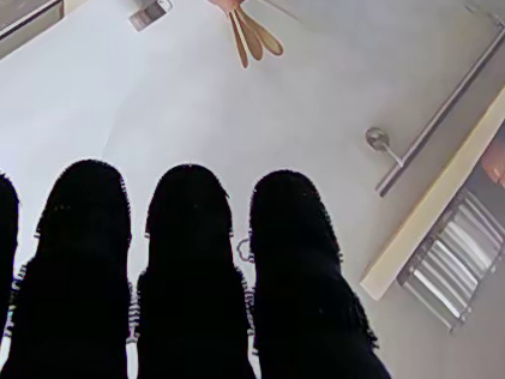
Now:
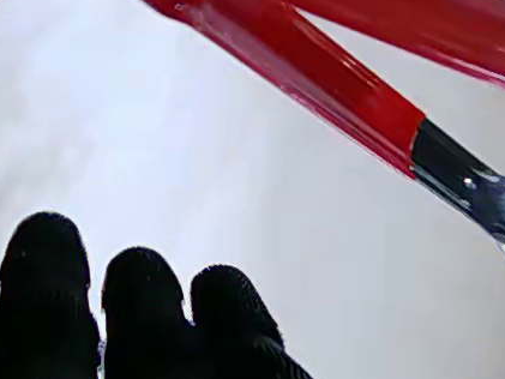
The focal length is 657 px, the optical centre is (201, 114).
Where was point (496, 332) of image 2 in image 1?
out of view
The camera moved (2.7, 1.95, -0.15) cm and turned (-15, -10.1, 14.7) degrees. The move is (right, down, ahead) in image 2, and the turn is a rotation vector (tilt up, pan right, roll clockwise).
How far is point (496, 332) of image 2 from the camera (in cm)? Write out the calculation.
Same point in image 1: out of view, so can't triangulate
Depth ≈ 68.2 cm
